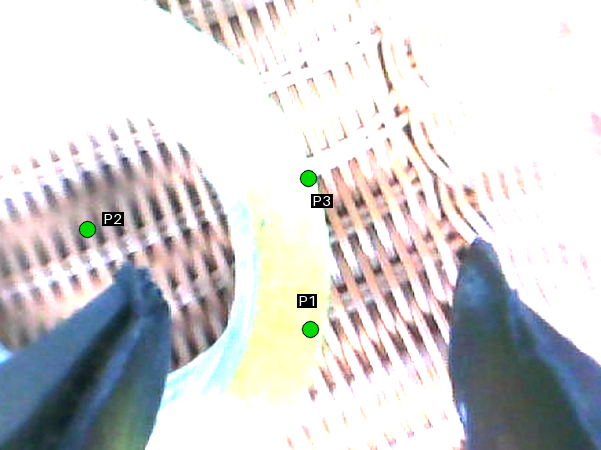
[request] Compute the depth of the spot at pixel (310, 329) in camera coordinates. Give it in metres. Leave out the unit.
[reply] 0.134
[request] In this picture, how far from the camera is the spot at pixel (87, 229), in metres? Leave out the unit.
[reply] 0.185
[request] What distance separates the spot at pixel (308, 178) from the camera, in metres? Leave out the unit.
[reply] 0.130
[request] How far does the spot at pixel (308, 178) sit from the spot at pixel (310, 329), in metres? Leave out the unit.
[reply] 0.029
